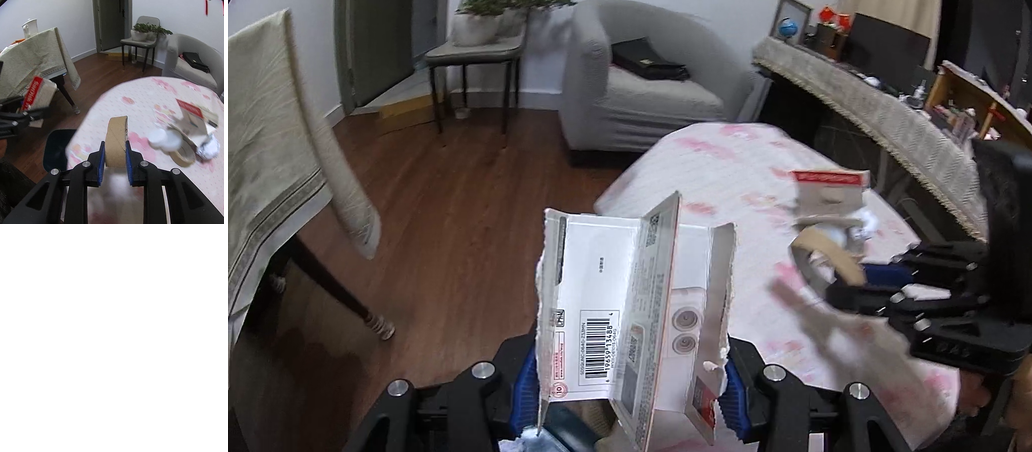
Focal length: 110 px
Not the pixel distance, the real one: how far is the bin at (56, 149) from the brown cardboard tape roll at (117, 138)? (Unit: mm)
Answer:
523 millimeters.
How far is the beige cloth at (34, 58) from me, looking through this camera? (Unit: mm)
Answer:
381 millimeters.
How far is the beige cloth at (34, 58) from the point at (74, 94)? (Unit: mm)
Answer:
725 millimeters.
